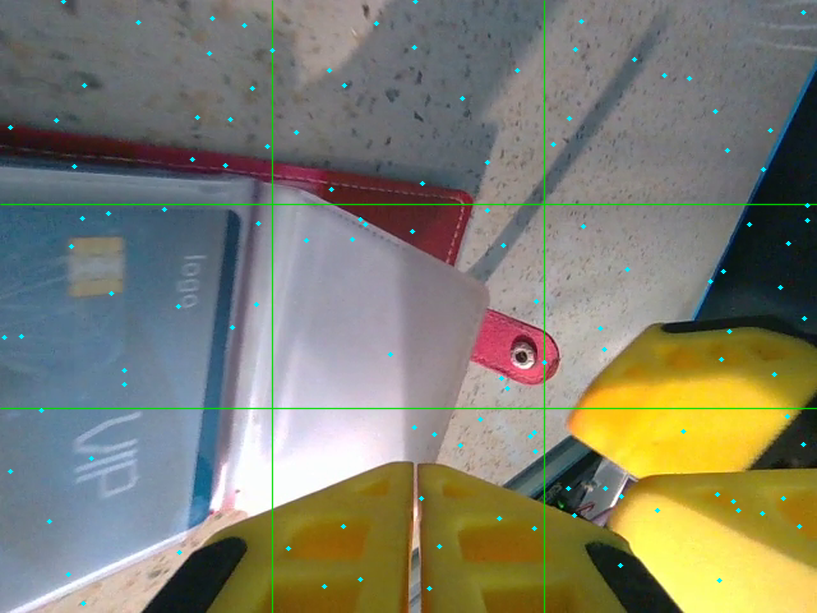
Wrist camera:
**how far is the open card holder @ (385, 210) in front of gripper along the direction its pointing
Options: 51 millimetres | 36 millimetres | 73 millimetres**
73 millimetres

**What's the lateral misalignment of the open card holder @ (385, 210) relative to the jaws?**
left by 9 millimetres

